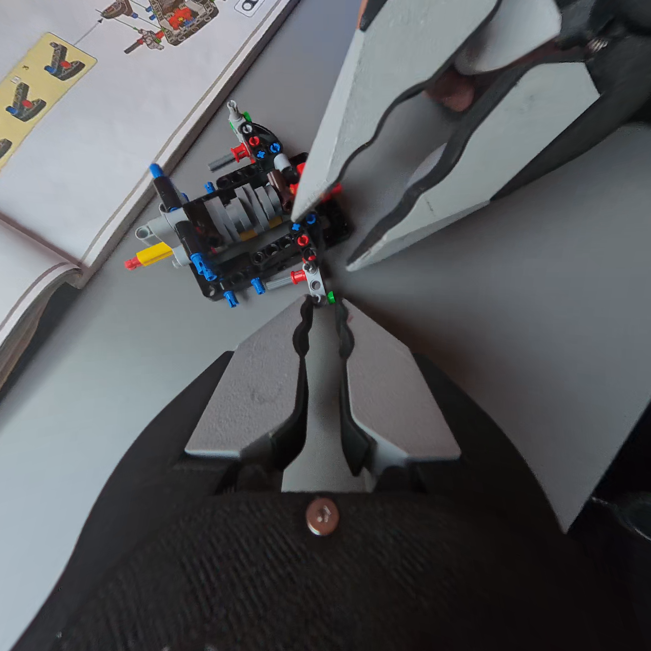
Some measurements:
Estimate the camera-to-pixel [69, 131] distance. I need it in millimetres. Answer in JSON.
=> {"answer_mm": 165}
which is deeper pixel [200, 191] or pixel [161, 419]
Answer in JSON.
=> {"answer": "pixel [200, 191]"}
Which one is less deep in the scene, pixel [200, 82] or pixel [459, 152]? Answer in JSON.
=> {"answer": "pixel [459, 152]"}
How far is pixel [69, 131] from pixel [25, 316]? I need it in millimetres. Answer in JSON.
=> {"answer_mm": 116}
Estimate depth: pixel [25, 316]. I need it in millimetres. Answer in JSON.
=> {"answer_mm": 137}
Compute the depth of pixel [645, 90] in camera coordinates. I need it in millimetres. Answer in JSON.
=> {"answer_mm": 89}
